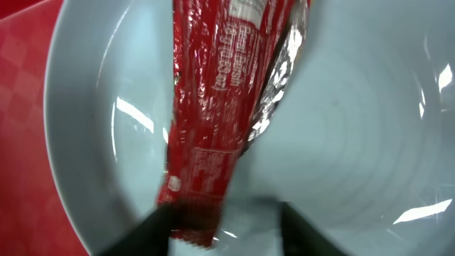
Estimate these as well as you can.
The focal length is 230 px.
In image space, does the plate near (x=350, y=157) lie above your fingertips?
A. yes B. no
A
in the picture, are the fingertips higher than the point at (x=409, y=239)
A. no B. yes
B
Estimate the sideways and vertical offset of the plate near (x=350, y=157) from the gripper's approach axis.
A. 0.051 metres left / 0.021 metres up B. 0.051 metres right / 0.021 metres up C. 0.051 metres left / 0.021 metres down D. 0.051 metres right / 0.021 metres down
B
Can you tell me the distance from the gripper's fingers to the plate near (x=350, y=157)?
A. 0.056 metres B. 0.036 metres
A
